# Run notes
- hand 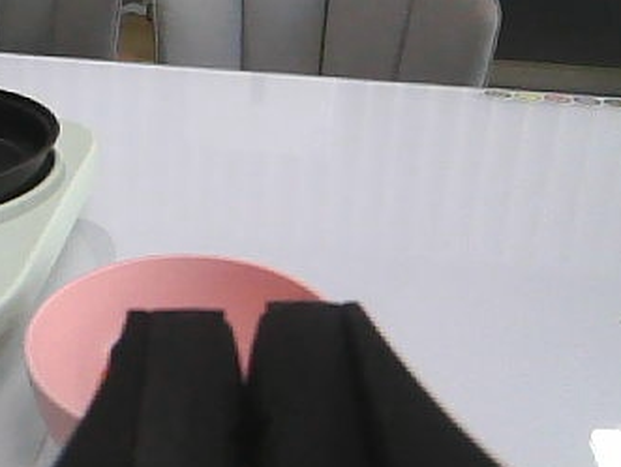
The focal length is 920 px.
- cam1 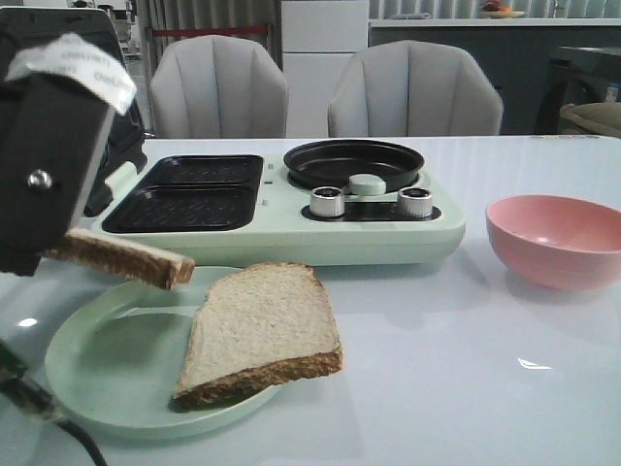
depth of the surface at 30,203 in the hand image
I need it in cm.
46.6 cm

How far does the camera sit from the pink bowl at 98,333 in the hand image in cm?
40.5 cm

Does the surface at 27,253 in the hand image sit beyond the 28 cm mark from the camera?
yes

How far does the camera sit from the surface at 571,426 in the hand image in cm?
45.2 cm

